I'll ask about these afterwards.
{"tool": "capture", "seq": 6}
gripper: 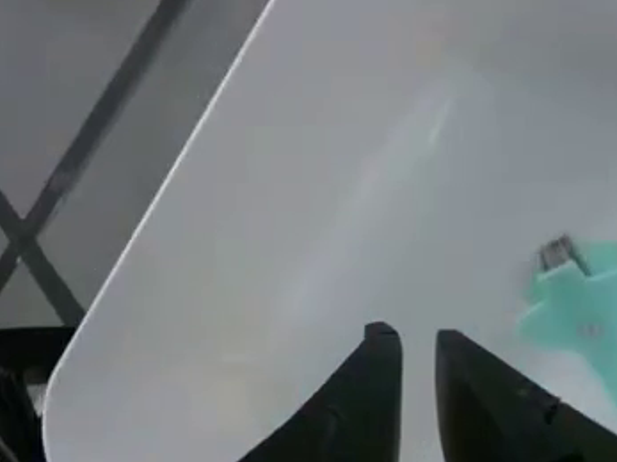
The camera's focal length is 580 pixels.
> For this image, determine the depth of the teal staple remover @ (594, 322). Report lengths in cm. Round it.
19 centimetres
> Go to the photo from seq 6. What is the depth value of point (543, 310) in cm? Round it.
20 centimetres
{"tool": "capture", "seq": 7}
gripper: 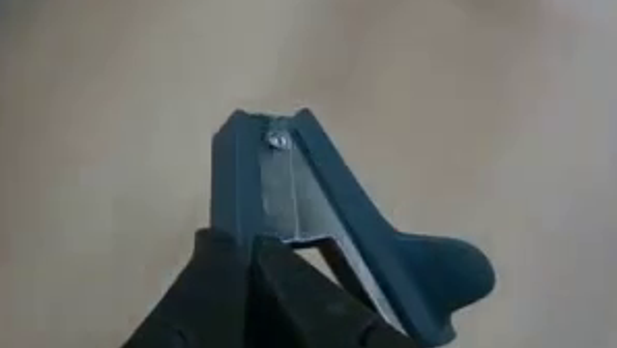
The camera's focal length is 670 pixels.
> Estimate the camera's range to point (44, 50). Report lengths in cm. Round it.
21 centimetres
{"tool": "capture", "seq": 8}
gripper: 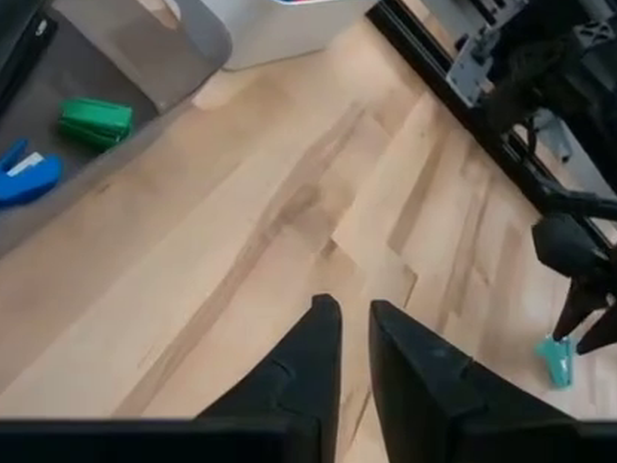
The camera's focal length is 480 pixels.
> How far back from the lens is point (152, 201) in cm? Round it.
32 centimetres
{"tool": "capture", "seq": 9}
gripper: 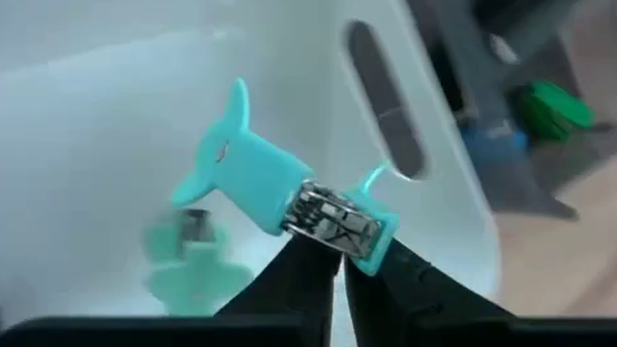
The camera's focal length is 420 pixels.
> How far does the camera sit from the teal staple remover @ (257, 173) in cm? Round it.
9 centimetres
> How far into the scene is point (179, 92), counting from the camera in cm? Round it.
20 centimetres
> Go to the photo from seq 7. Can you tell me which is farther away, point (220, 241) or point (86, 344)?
point (86, 344)
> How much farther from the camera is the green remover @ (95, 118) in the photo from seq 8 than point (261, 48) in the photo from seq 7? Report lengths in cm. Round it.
5 centimetres
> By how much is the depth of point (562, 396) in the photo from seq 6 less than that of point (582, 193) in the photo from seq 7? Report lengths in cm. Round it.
8 centimetres
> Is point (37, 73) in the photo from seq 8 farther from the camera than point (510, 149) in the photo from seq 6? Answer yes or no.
yes
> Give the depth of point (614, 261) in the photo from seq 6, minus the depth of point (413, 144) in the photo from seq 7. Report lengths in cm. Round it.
-6 centimetres
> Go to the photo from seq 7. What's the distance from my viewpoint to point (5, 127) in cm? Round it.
20 centimetres
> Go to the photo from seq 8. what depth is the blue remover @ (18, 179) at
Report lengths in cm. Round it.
25 centimetres
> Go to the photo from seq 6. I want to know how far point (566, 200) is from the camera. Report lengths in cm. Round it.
21 centimetres
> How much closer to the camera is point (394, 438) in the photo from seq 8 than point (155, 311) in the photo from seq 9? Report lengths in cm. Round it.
9 centimetres
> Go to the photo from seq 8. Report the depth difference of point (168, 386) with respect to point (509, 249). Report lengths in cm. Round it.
-33 centimetres
